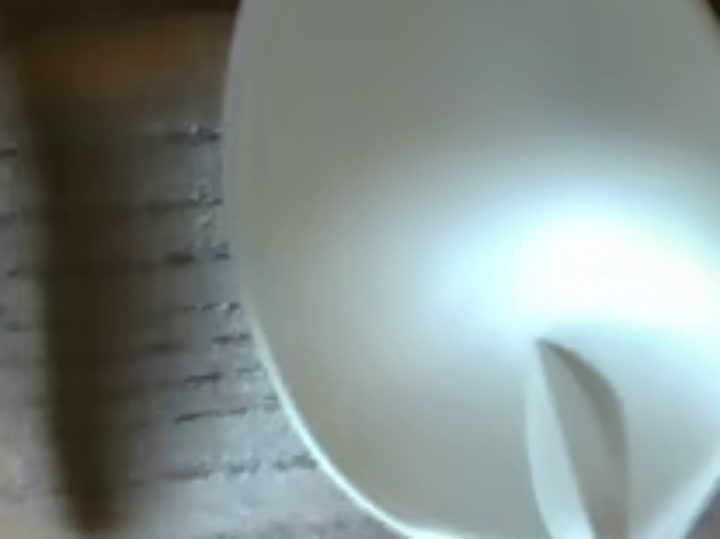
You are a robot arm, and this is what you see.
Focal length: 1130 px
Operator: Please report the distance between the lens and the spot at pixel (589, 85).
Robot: I'd say 76 millimeters.
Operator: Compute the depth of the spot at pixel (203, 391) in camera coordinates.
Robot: It's 99 millimeters away.
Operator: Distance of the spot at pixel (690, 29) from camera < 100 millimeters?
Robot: yes
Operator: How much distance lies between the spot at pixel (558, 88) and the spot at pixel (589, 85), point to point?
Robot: Around 2 millimeters, point to point.
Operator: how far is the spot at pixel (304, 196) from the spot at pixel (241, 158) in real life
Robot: It's about 5 millimeters.
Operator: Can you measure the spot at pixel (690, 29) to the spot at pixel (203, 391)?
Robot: Straight line: 51 millimeters.
